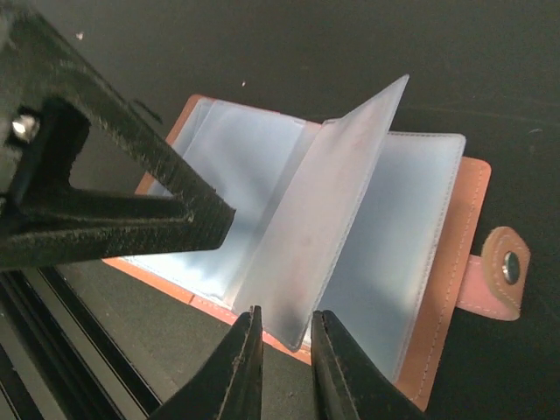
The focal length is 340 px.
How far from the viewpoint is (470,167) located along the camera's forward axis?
0.476 feet

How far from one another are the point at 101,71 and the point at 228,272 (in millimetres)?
186

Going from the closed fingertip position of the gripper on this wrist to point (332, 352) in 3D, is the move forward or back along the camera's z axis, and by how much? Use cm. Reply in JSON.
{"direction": "back", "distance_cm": 2.7}

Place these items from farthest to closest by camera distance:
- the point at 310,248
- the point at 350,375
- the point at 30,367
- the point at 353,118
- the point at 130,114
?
the point at 30,367
the point at 353,118
the point at 310,248
the point at 130,114
the point at 350,375

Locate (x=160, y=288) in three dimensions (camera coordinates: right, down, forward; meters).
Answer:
(-0.054, 0.036, 0.160)

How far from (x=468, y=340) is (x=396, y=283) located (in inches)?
1.28

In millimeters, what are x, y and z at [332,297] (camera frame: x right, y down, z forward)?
(22, 34, 135)

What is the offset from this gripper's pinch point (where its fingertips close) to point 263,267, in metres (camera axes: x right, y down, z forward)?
(-0.008, -0.011, 0.043)

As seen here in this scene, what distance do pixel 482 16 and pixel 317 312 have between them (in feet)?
0.600

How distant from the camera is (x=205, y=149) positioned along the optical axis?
17.8 cm

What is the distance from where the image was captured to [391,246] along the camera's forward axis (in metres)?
0.135

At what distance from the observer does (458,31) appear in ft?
0.580

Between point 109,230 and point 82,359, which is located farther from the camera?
point 82,359

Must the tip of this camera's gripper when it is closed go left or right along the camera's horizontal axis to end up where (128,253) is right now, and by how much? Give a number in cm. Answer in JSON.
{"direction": "left", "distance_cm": 4.7}

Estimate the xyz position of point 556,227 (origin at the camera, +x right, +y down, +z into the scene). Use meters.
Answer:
(0.109, 0.006, 0.131)

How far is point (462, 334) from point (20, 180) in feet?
0.491

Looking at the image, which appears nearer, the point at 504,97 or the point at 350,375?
the point at 350,375

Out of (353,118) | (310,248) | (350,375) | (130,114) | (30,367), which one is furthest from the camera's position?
(30,367)

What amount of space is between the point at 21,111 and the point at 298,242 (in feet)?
0.297

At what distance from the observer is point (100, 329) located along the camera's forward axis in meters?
0.164

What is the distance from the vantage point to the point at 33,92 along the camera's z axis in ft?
0.255

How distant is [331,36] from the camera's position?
198 mm

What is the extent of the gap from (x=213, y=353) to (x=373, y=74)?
0.534 feet

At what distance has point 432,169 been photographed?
0.462 feet

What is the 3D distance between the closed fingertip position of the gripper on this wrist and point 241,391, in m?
0.031

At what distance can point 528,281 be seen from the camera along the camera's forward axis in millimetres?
127

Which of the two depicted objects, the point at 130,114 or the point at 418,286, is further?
the point at 418,286
